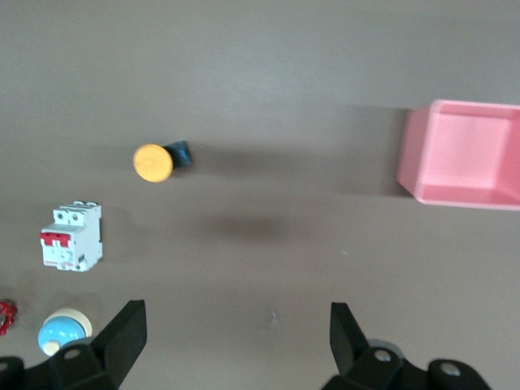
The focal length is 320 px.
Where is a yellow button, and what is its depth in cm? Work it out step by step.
Location: (152, 158)
Endpoints: (133, 163), (172, 163)
Apparent size = 172 - 133 = 39 px
Actual size ≈ 4.0 cm
Distance from the camera = focal length × actual size / apparent size = 320 × 4.0 / 39 = 32.8 cm
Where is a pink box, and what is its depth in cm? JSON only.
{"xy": [461, 145], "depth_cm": 39.6}
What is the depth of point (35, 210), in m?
0.408
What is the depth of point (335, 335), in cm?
13.9
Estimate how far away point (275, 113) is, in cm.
38.5
